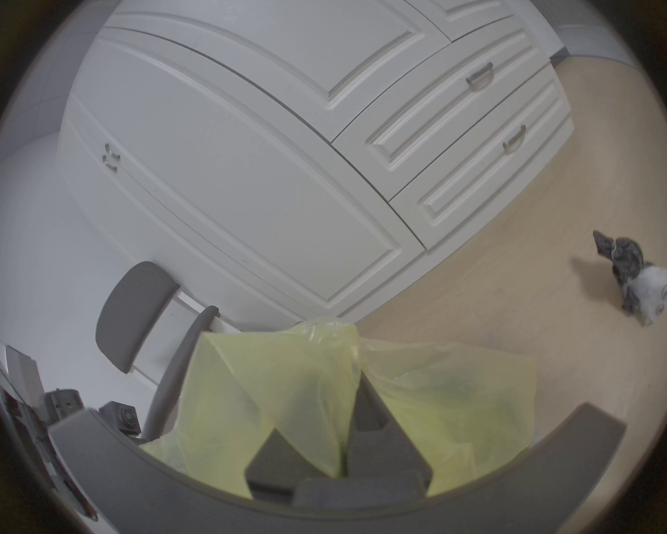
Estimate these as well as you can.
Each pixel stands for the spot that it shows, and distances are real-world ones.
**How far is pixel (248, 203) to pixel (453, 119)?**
51 centimetres

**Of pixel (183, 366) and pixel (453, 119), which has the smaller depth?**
pixel (183, 366)

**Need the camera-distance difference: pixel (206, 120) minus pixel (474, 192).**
-9 centimetres

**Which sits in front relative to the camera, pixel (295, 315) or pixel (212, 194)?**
pixel (212, 194)

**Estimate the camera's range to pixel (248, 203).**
40 centimetres

